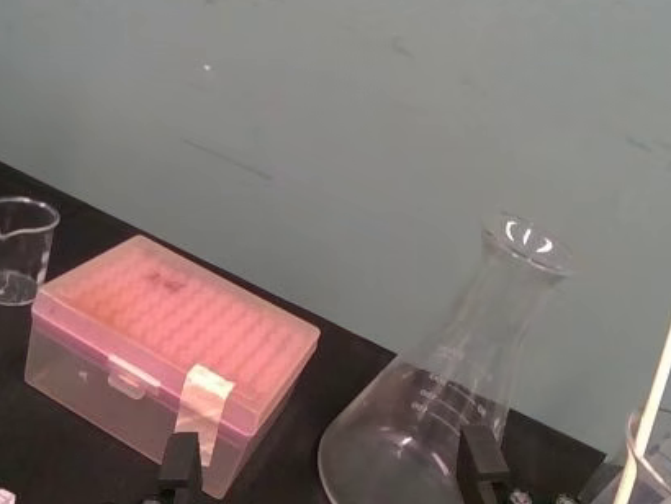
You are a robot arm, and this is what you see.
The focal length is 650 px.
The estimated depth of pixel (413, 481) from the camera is 11.3 in.
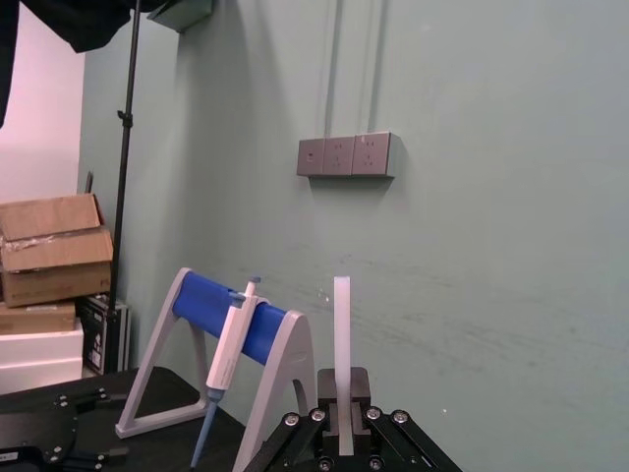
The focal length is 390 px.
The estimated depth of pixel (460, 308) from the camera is 27.4 in.
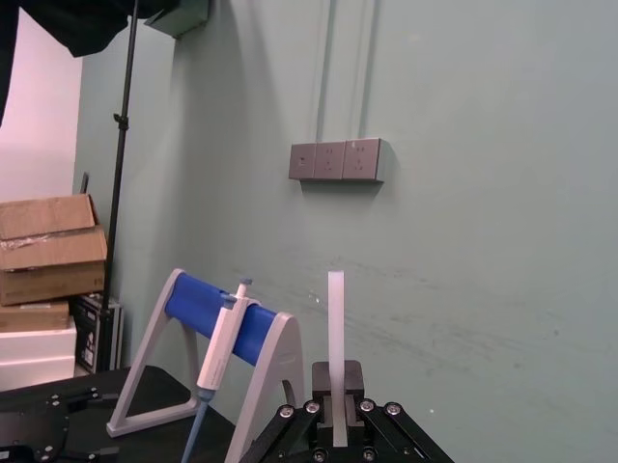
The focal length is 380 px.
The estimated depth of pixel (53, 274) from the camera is 64.3 in.
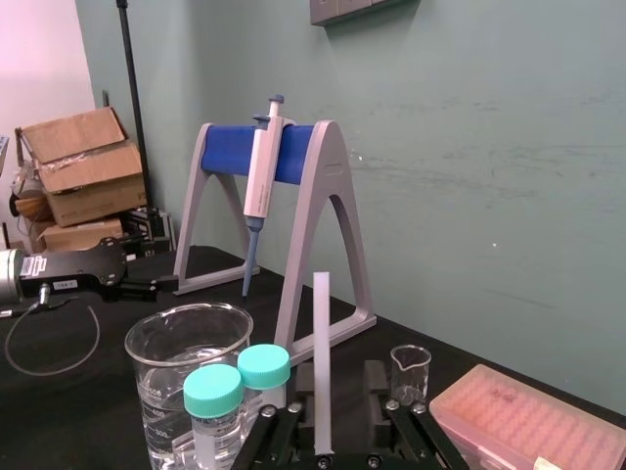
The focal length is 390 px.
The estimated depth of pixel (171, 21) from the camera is 53.3 in.
